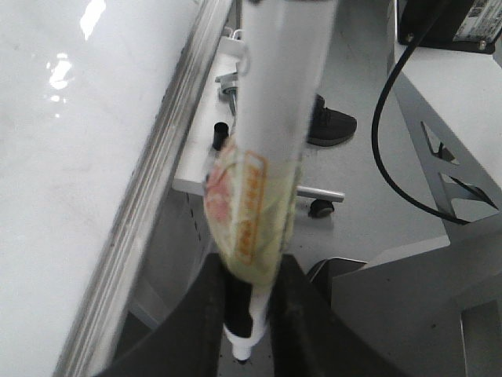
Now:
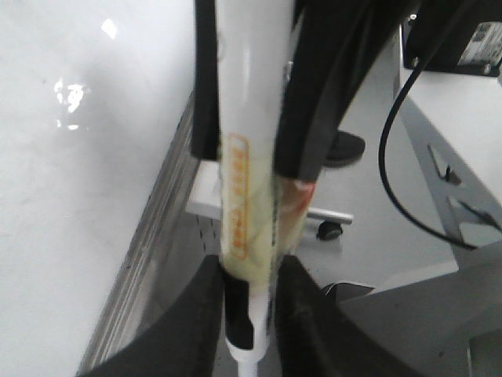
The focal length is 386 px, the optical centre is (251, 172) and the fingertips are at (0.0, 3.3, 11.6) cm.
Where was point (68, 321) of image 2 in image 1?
[48, 303]
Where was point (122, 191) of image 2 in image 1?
[104, 166]
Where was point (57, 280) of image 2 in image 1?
[35, 259]
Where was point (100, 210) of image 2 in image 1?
[79, 185]
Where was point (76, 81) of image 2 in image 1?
[53, 49]
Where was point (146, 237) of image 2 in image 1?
[130, 214]
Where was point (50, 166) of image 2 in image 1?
[25, 139]
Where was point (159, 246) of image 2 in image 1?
[144, 223]
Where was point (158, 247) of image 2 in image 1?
[143, 224]
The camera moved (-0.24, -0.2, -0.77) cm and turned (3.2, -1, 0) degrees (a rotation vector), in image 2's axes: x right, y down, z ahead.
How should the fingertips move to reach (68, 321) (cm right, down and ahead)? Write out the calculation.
In image 1: (48, 303)
Lens distortion: small
Without the rotation = (48, 303) rotated by (-3.2, 1, 0) degrees = (52, 326)
Disparity in x = 52 - 68 = -16 px
Pixels from centre = 52 - 251 = -199 px
Depth = (focal length * move right - pixels from centre * move ahead) / disparity = (386 * (-0.24) - (-199) * (-0.77)) / (-16) = (-92.64 - 153.23) / (-16) = -245.87 / (-16) = 15.4 cm
Right of the camera = (x - centre x) * depth / focal length = (68 - 251) * 15.4 / 386 = -7.3 cm
Down from the camera = (y - centre y) * depth / focal length = (321 - 172) * 15.4 / 386 = 5.9 cm
From the fingertips = (right, down, depth) - fingertips = (-7.3, 5.9, 15.4) - (0.0, 3.3, 11.6) = (-7.3, 2.6, 3.8) cm
Between the fingers? no
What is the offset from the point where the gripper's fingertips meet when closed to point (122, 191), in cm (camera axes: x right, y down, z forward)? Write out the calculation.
In image 1: (104, 166)
Lens distortion: small
Without the rotation = (104, 166) rotated by (-3.2, 1, 0) degrees = (112, 188)
Disparity in x = 112 - 122 = -10 px
Pixels from centre = 112 - 251 = -139 px
Depth = (focal length * move right - pixels from centre * move ahead) / disparity = (386 * (-0.24) - (-139) * (-0.77)) / (-10) = (-92.64 - 107.03) / (-10) = -199.67 / (-10) = 20.0 cm
Right of the camera = (x - centre x) * depth / focal length = (122 - 251) * 20.0 / 386 = -6.7 cm
Down from the camera = (y - centre y) * depth / focal length = (191 - 172) * 20.0 / 386 = 1.0 cm
From the fingertips = (right, down, depth) - fingertips = (-6.7, 1.0, 20.0) - (0.0, 3.3, 11.6) = (-6.7, -2.3, 8.4) cm
Between the fingers? no
